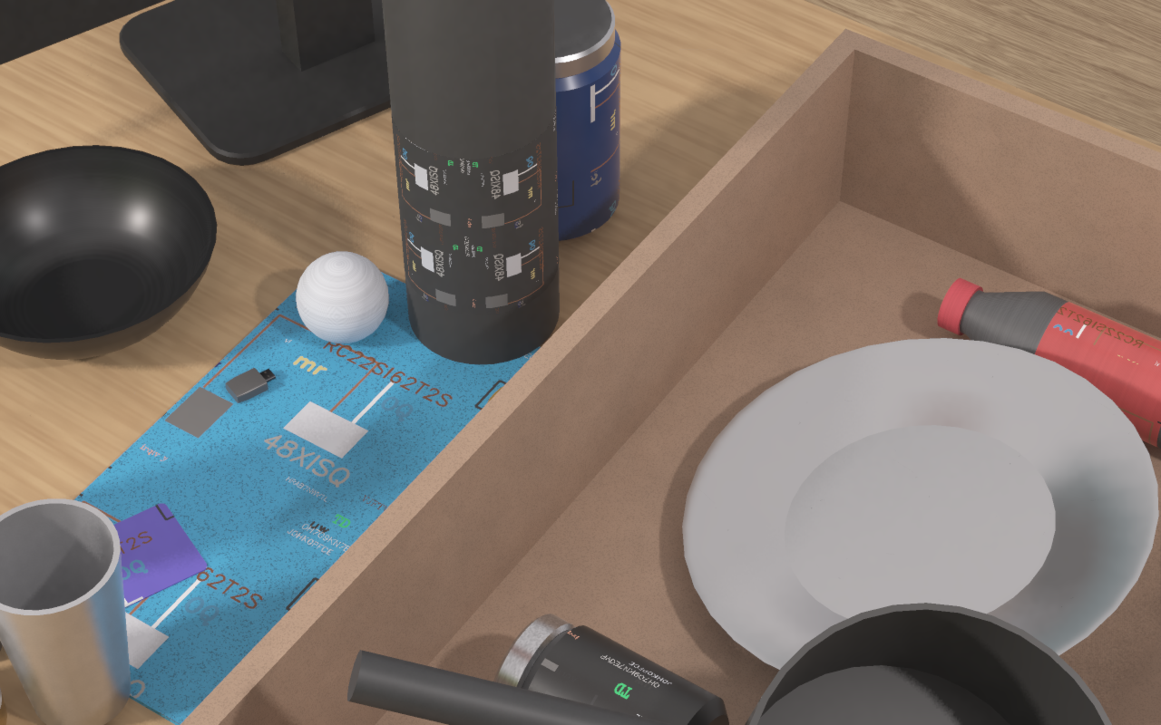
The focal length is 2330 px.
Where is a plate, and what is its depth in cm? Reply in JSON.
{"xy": [921, 497], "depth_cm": 121.6}
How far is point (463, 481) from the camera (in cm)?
112.5
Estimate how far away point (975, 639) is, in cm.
103.7
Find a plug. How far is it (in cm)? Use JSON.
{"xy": [248, 384], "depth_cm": 130.6}
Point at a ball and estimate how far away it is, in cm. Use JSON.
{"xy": [342, 297], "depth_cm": 130.0}
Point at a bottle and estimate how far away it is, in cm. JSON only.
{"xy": [1066, 344], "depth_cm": 126.5}
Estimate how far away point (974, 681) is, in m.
1.08
